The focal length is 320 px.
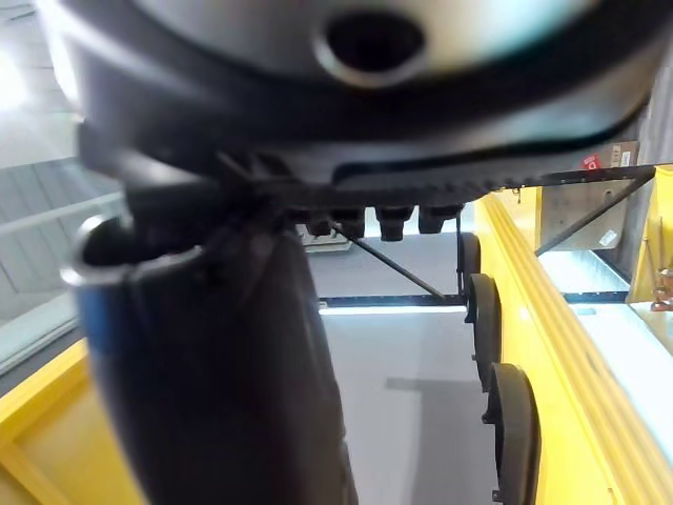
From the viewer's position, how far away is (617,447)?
149 mm

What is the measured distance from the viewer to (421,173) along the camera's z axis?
0.201 ft

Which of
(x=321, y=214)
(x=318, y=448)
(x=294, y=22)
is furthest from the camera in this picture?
(x=321, y=214)

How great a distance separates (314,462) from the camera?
6.7cm

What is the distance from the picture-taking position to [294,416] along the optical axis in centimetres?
6.2

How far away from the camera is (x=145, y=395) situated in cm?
4.9

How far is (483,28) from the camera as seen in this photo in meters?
0.045

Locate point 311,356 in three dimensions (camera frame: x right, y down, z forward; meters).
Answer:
(-0.007, 0.021, 0.066)

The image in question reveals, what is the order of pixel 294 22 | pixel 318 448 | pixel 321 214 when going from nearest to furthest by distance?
pixel 294 22 → pixel 318 448 → pixel 321 214

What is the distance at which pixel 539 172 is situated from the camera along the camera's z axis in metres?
0.064

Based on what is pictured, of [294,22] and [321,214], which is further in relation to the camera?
[321,214]

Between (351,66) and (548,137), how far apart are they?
38 millimetres

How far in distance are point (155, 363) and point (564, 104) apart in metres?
0.077

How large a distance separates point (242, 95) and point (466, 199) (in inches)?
2.05

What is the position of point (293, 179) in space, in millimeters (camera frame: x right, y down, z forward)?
(-9, -15, 60)

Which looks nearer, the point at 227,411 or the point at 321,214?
the point at 227,411

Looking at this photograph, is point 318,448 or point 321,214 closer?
point 318,448

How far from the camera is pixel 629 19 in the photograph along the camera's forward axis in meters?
0.044

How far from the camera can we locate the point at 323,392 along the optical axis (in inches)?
2.75

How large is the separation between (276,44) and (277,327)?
0.046 m

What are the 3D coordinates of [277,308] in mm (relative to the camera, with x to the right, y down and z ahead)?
(-12, 10, 59)

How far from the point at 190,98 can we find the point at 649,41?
0.071 m

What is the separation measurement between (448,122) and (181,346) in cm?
5.6
